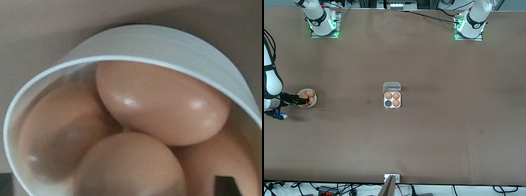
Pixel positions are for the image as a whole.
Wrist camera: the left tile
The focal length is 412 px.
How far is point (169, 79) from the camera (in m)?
0.15
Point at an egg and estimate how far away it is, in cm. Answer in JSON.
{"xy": [128, 193], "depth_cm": 14.4}
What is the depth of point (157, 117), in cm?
15.9
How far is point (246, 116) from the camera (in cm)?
17.7
